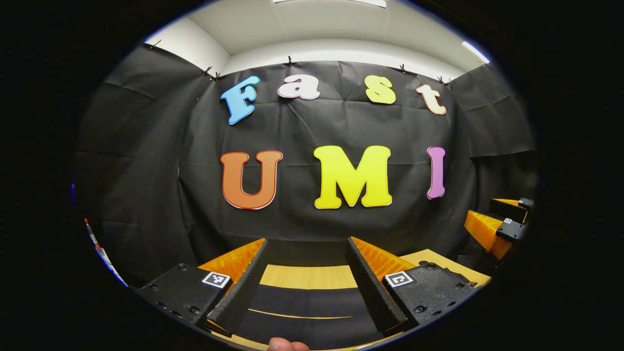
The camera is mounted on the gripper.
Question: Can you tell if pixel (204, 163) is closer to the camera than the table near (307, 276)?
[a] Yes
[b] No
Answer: b

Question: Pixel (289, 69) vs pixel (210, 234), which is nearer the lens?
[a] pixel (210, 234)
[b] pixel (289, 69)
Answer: a

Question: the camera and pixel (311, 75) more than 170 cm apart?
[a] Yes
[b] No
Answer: b

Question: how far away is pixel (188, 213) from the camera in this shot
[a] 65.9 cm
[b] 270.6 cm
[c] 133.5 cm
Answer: a

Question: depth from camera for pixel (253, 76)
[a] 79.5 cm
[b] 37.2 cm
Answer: a

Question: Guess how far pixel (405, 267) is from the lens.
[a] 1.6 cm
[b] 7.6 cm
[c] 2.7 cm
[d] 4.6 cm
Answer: b

